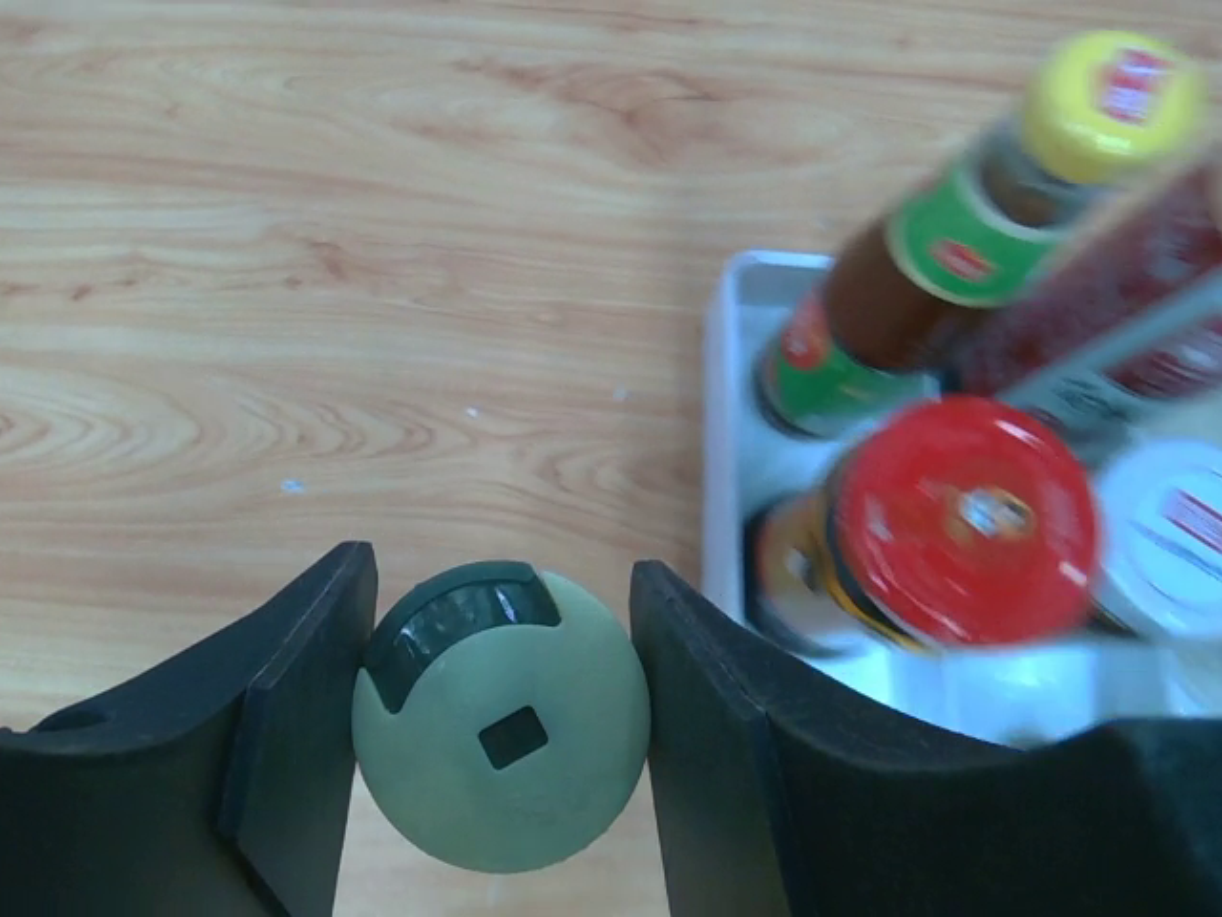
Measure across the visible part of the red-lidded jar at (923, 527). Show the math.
True size ≈ 6.2 cm
Opposite edges: (921, 406), (926, 651)
Size in the image = √((926 − 921)² + (651 − 406)²) = 245 px
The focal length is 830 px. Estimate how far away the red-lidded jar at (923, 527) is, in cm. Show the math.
Depth = focal length × true size ÷ size in the image = 830 × 6.2 ÷ 245 = 21.0 cm
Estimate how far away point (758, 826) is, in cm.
6.9
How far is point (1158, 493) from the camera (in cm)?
24.7
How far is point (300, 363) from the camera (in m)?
0.364
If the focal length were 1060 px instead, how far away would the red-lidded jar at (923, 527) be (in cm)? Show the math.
Depth = focal length × true size ÷ size in the image = 1060 × 6.2 ÷ 245 = 26.8 cm
